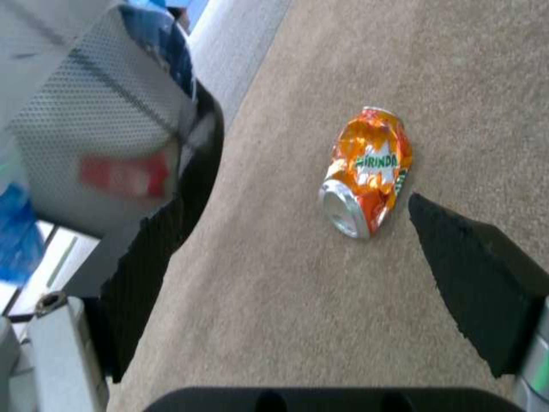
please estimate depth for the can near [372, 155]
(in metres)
0.302 metres
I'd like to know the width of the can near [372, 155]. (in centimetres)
8.6 centimetres
